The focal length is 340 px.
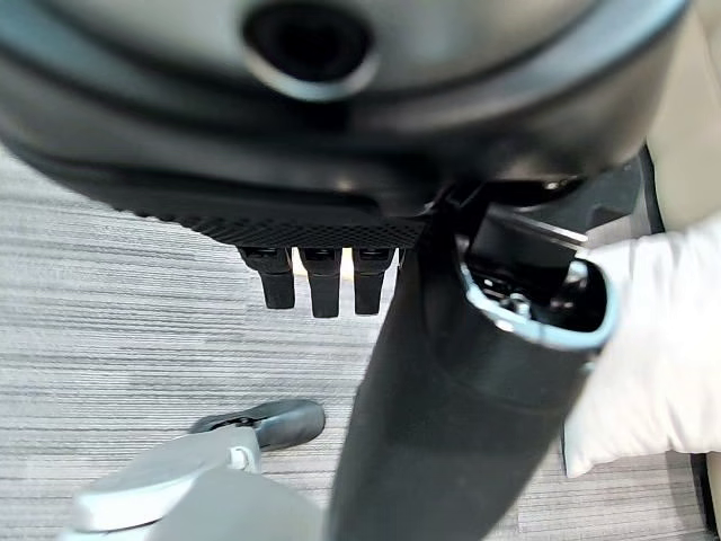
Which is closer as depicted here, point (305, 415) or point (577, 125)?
point (577, 125)

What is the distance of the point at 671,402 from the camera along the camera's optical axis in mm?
512

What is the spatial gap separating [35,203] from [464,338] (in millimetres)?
748

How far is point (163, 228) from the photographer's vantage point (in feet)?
1.86

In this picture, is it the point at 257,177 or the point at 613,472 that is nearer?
the point at 257,177

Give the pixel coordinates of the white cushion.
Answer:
(659,351)

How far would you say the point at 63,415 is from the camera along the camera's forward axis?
521 millimetres

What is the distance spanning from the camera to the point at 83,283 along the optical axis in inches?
21.36

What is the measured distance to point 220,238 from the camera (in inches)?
3.28

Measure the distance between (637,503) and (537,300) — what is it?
829 millimetres

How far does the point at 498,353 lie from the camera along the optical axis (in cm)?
6.2

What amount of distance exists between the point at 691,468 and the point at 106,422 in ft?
3.41

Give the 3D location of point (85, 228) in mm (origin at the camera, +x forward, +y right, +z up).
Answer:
(549, -470, 89)

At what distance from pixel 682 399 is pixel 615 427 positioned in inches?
4.52

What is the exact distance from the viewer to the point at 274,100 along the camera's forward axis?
0.155ft

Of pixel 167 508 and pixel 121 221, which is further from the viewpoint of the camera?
pixel 121 221

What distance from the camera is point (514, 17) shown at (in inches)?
1.58

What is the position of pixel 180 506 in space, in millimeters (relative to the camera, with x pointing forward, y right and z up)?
(219, -126, -143)
